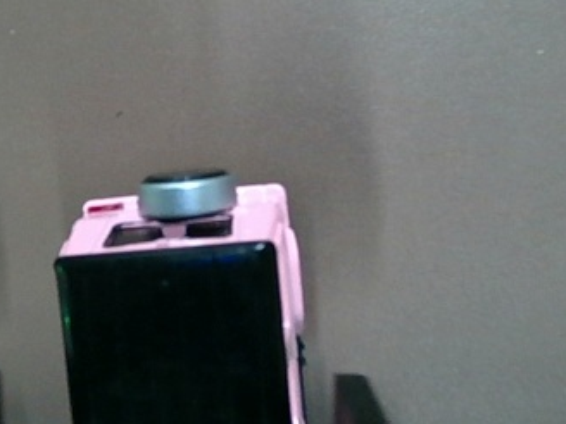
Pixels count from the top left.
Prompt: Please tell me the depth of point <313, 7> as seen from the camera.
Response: Point <313, 7> sits about 16.8 cm away.

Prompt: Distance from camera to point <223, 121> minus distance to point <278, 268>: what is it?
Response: 4.3 cm more distance.

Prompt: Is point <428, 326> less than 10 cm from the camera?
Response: No

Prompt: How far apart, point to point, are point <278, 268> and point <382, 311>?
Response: That's roughly 6.1 cm.

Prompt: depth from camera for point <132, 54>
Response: 16.8 cm.

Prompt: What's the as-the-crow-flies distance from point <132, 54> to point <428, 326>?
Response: ~10.5 cm

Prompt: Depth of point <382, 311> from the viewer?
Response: It's roughly 18.1 cm from the lens.

